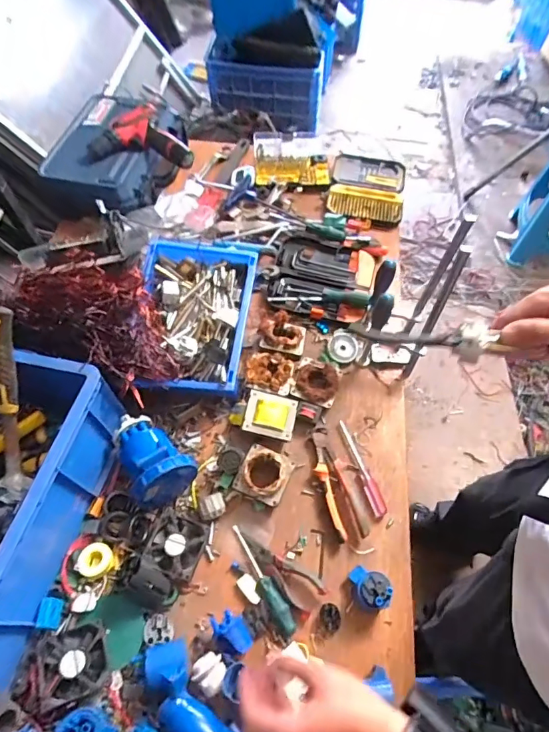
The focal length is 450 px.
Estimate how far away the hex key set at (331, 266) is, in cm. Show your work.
Edge pixels: (277, 253), (373, 274)
Actual size ≈ 21.9 cm
Size in the image = √((373 - 277)² + (274 - 253)²) = 98 px
Depth = focal length · actual size / size in the image = 450 · 21.9 / 98 = 100.6 cm
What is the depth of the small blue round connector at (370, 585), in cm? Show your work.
Edge pixels: (350, 588), (393, 588)
Actual size ≈ 6.5 cm
Size in the image = 393 - 350 = 43 px
Depth = focal length · actual size / size in the image = 450 · 6.5 / 43 = 68.0 cm
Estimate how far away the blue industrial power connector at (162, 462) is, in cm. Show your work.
Edge pixels: (118, 429), (187, 489)
Actual size ≈ 14.6 cm
Size in the image = √((187 - 118)² + (489 - 429)²) = 91 px
Depth = focal length · actual size / size in the image = 450 · 14.6 / 91 = 72.2 cm
